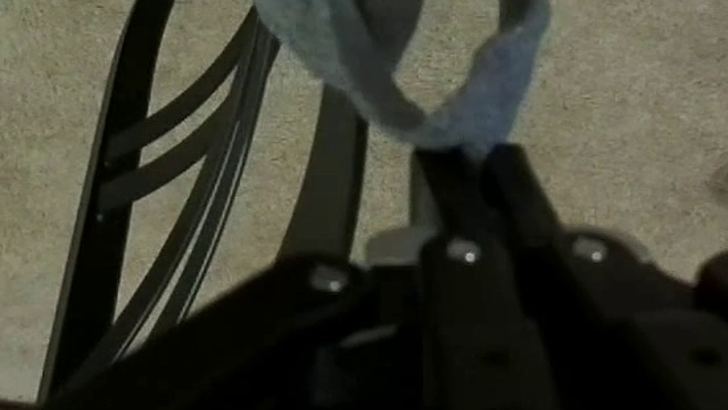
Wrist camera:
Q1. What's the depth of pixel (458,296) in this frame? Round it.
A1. ~0.12 m

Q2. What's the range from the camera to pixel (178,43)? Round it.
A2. ~1.22 m

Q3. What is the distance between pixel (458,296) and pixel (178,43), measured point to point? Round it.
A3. ~1.15 m

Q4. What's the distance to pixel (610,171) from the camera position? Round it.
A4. ~1.28 m

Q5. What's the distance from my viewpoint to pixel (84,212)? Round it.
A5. ~0.52 m

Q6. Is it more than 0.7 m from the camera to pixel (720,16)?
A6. yes

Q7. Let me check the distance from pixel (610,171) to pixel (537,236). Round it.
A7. ~1.18 m

